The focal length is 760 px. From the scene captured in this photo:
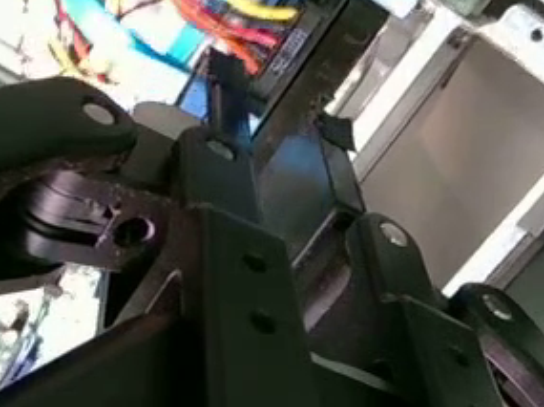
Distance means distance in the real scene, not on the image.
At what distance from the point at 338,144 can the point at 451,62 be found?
0.660 ft

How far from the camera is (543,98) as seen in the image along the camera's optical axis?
0.220m

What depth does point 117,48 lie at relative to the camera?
0.164m

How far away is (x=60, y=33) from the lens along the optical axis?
0.316 meters

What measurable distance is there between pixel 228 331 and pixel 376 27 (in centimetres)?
11.7

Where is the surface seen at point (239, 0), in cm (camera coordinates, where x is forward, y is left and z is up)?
(17.5, 0.8, 4.7)

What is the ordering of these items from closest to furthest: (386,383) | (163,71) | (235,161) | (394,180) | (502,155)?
(386,383) → (235,161) → (163,71) → (502,155) → (394,180)

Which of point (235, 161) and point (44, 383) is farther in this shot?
point (235, 161)

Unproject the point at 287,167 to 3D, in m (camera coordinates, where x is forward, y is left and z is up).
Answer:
(0.162, -0.003, 0.008)

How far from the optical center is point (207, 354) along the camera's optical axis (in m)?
0.076

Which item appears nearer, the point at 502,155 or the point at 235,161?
the point at 235,161

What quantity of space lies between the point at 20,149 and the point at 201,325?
0.107ft

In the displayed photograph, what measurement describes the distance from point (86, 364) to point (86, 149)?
36mm

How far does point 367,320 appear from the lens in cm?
11.2

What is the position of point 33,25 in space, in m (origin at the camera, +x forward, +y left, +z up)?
(0.323, 0.105, 0.078)

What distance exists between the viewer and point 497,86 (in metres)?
0.269

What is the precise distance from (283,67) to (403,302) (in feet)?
0.300

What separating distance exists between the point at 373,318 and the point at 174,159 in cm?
3.9

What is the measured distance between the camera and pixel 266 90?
0.607 ft

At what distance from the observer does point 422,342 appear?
98 mm

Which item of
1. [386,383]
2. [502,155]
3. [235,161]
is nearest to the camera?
[386,383]

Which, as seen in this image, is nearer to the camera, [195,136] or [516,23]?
[195,136]

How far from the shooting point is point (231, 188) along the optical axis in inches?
4.48
